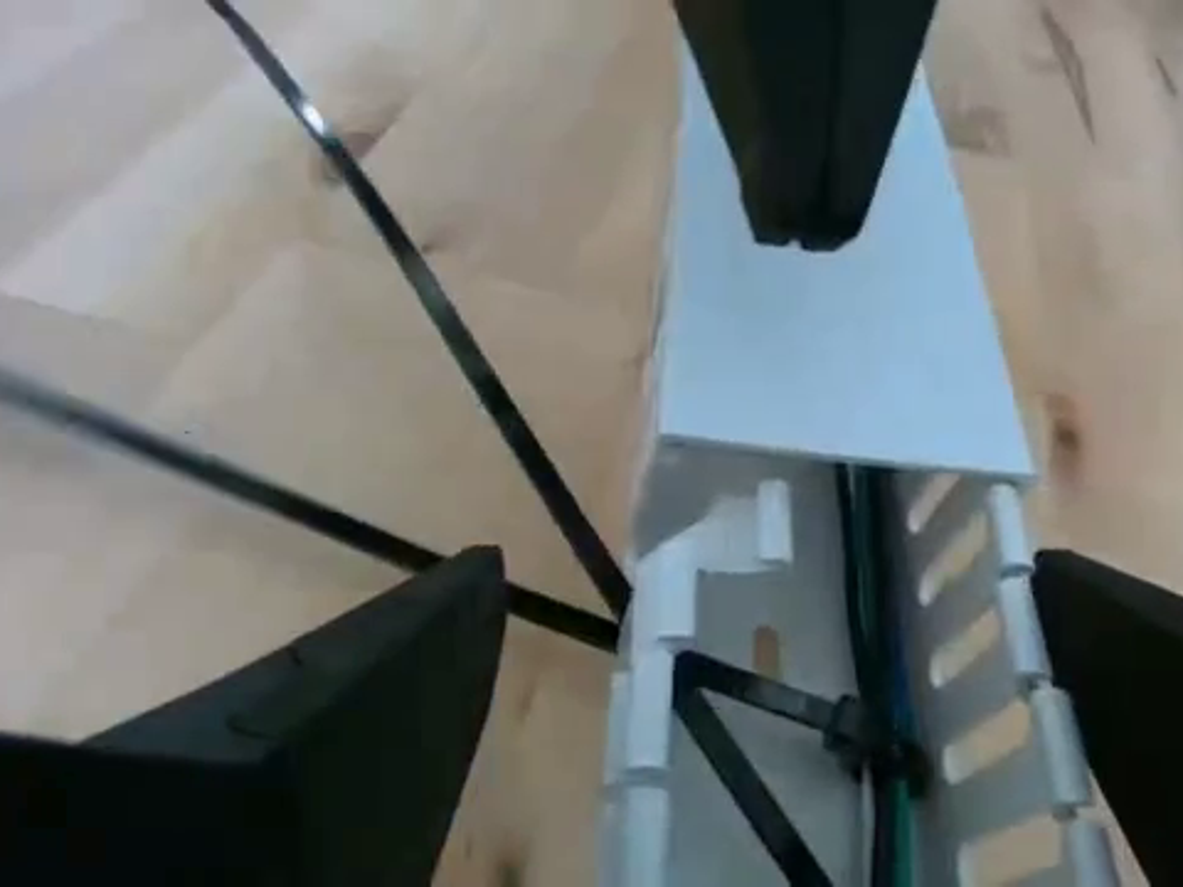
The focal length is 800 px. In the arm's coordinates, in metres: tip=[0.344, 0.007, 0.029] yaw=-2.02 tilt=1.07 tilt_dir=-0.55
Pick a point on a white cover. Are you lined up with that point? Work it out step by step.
White cover: at (834, 346)
Going straight down, the gripper lands at: (737, 674)
Offset right in the image ~ 0.005 m
Offset up in the image ~ 0.028 m
Image right, in the arm's axes = (cos(yaw), sin(yaw)) = (cos(-2.02), sin(-2.02)) = (-0.434, -0.901)
Image up, in the arm's axes = (-sin(yaw), cos(yaw)) = (0.901, -0.434)
Move = offset right * image right + offset up * image up = 0.005 * (-0.434, -0.901) + 0.028 * (0.901, -0.434) = (0.023, -0.017) m
New position = tip + move = (0.344, 0.007) + (0.023, -0.017) = (0.367, -0.010) m
Length of the move = sqrt(0.023**2 + (-0.017)**2) = 0.029 m
Lined up (within 0.02 m)? 0.029 >= 0.02, so no
